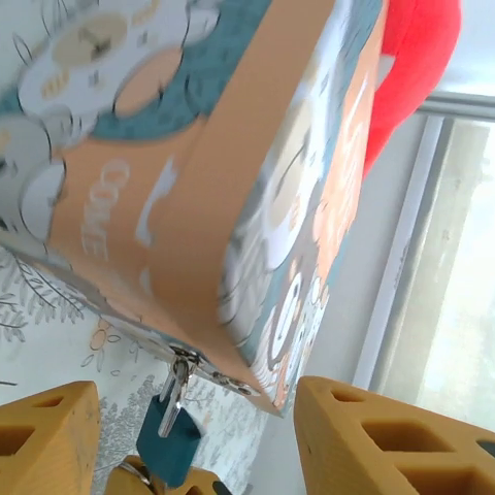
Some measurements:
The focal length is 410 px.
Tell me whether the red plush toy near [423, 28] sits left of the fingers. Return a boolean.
False
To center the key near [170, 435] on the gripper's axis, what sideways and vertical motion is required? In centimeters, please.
Left: 1 cm, then down: 5 cm.
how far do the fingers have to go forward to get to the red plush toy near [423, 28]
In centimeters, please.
Roughly 20 cm.
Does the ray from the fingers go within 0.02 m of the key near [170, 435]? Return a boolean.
False
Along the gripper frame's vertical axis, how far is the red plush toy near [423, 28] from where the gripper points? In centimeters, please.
Up: 9 cm.
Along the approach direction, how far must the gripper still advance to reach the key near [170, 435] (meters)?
Roughly 0.03 m.
